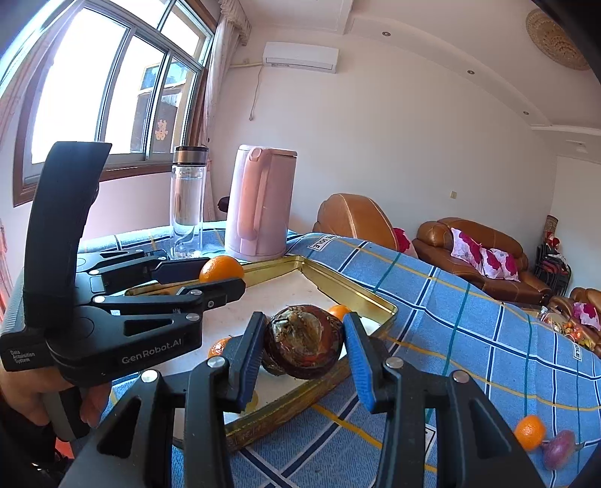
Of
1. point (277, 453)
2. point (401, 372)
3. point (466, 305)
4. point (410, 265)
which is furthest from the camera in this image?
point (410, 265)

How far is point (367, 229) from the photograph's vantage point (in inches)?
49.58

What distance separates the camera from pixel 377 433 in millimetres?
154

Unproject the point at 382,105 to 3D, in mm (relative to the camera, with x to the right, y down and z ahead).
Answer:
(873, -1677, 2017)

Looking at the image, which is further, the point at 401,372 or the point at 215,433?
the point at 401,372

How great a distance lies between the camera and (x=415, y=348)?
0.268 m

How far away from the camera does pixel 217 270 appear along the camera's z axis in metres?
0.170

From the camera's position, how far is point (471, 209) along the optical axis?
236.3 cm

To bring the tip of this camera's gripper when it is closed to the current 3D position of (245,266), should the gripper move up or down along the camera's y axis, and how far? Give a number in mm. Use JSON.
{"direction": "up", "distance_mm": 25}

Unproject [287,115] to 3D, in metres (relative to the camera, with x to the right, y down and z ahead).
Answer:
(-0.163, -1.519, 2.110)

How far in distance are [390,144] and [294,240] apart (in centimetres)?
226.0

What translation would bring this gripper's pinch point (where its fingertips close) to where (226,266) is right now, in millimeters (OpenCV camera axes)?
(-61, -30, 45)

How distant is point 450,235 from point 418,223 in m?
0.462

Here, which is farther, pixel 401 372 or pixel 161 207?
pixel 161 207

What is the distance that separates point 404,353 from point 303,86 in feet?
8.566

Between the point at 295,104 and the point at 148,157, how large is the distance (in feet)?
5.189

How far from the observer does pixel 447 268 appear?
1.775m

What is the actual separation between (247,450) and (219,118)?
2755 millimetres

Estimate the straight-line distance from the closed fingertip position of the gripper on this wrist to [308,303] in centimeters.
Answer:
20.8

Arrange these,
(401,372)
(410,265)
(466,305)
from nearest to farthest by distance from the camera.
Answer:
(401,372) < (466,305) < (410,265)

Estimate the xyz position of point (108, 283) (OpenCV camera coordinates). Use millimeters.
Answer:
(-139, 18, 120)

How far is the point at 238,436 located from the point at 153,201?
65.99 inches

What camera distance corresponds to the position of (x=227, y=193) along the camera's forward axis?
2447 millimetres

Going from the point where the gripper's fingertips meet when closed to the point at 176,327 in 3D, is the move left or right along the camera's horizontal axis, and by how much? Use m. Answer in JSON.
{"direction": "left", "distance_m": 0.061}

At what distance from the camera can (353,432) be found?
15.4cm

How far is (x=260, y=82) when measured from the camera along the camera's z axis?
1946 millimetres

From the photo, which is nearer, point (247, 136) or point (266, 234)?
point (266, 234)
